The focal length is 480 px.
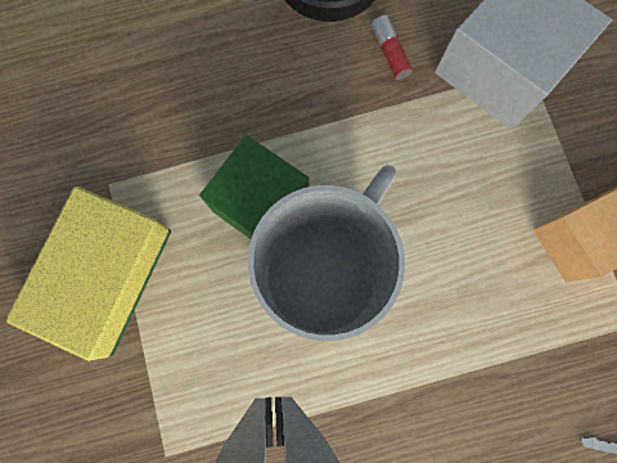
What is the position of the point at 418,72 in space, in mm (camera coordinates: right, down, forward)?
(87, -126, 388)

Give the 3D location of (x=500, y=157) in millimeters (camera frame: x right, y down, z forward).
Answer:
(146, -56, 374)

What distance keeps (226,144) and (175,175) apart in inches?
1.84

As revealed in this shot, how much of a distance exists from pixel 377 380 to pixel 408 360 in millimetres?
26

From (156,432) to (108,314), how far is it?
0.307ft

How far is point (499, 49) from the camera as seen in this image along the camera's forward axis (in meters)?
0.327

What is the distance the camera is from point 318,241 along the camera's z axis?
358 millimetres

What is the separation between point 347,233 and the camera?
0.356m

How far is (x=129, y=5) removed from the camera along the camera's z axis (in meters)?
1.236

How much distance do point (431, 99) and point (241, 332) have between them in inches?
9.10

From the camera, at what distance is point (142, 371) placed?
1.131ft

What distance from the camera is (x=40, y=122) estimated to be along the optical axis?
0.380 metres

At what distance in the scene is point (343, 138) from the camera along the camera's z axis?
1.238 feet

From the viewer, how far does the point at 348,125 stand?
14.93 inches

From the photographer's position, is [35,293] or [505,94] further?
[505,94]

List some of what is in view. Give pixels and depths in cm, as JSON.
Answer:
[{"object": "battery", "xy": [391, 48], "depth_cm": 37.7}, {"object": "box", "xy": [518, 52], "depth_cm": 32.6}, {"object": "mug", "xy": [328, 260], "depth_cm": 35.5}, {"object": "cube", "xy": [251, 185], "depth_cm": 31.6}, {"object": "sponge", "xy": [89, 275], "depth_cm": 31.9}]
